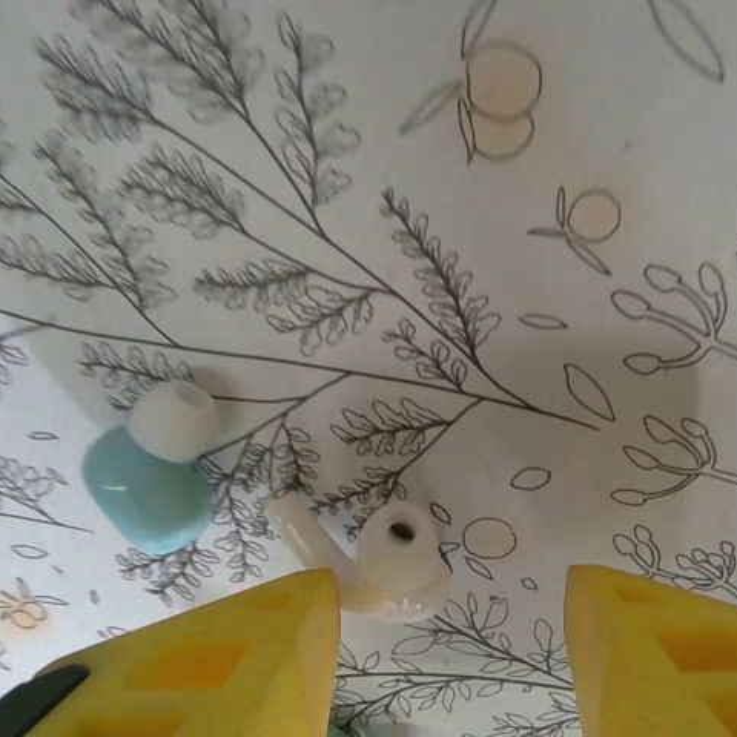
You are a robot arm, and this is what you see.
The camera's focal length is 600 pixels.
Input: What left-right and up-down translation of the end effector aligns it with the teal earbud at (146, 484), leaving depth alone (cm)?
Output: 4.5 centimeters to the left and 1.9 centimeters up should do it.
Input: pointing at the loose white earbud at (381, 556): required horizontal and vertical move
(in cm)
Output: You'd go 1.1 centimeters to the left and 0.3 centimeters up.
